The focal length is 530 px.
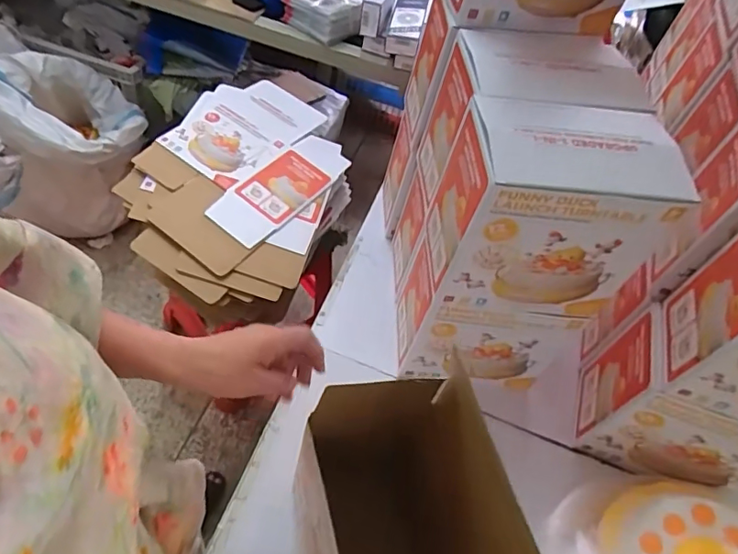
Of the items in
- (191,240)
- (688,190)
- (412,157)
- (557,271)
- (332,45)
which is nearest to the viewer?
(688,190)

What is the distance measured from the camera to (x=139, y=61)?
1676 millimetres

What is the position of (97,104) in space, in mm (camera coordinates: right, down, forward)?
(-857, -546, 1619)

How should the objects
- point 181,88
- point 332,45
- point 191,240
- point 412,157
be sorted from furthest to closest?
point 181,88
point 332,45
point 191,240
point 412,157

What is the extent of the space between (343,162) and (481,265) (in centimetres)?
65.3

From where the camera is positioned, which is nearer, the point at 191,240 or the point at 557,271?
the point at 557,271

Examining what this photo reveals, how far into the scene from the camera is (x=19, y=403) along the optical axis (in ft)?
0.75

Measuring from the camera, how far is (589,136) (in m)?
0.53

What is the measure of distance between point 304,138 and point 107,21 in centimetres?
108.6

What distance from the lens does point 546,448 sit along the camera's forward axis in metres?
0.77

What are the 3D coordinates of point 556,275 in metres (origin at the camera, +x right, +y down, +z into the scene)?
(0.200, -0.002, 0.587)

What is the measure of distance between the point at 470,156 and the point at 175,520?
45.1 cm

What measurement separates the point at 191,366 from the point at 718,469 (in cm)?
65.0

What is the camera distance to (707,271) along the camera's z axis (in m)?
0.61

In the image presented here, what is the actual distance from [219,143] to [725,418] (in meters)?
0.96

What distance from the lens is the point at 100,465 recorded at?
0.26 m

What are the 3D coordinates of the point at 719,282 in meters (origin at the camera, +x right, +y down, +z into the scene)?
(0.365, 0.006, 0.586)

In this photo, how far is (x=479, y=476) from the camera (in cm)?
50.7

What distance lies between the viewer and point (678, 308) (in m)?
0.65

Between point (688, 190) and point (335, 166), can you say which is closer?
point (688, 190)

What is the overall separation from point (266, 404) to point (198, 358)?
111.1 centimetres

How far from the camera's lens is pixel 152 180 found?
100.6cm

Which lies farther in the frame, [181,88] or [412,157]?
[181,88]
